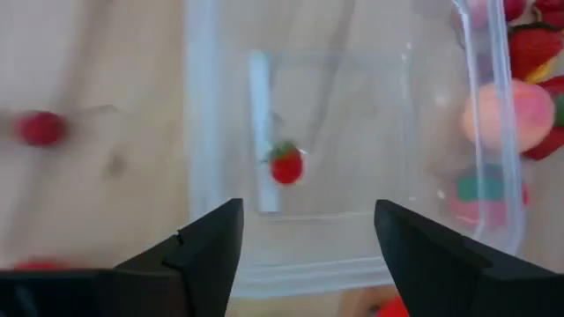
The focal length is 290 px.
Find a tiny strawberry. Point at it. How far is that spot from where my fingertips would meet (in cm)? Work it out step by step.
Where the fingertips would meet: pixel (310, 211), depth ≈ 11.0 cm
Tiny strawberry: pixel (285, 165), depth ≈ 18.5 cm
Ahead = object depth - fingertip depth = 18.5 - 11.0 = 7.5 cm
Right of the fingertips ≈ -0.9 cm
Down from the fingertips ≈ -1.6 cm
Total distance = √(ahead² + right² + down²) = √(7.5² + (-0.9)² + (-1.6)²) = 7.7 cm
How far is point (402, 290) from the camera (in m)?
0.09
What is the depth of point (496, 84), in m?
0.16
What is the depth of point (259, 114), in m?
0.20
